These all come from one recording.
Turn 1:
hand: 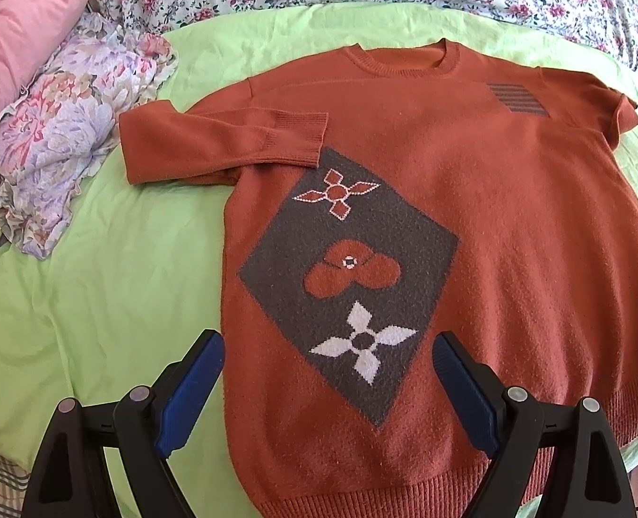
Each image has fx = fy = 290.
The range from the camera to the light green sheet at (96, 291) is 9.4 inches.
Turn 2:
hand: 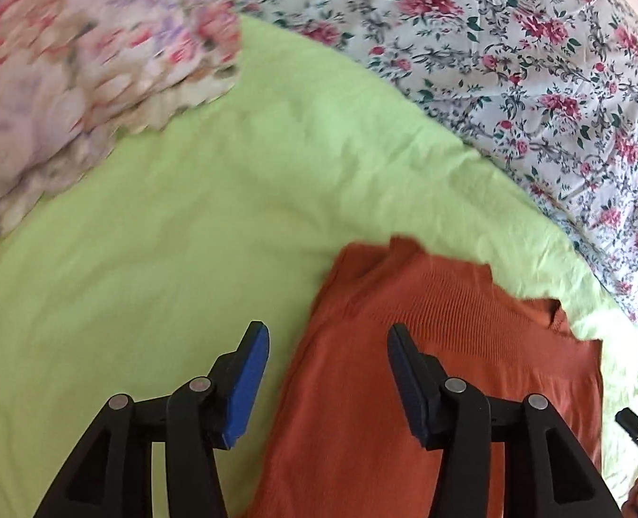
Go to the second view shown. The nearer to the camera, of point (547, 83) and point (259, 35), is point (547, 83).
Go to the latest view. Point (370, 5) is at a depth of 7.9 inches.
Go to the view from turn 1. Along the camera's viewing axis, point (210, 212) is 10.5 inches out.
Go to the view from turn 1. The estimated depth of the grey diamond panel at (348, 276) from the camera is 8.5 inches.
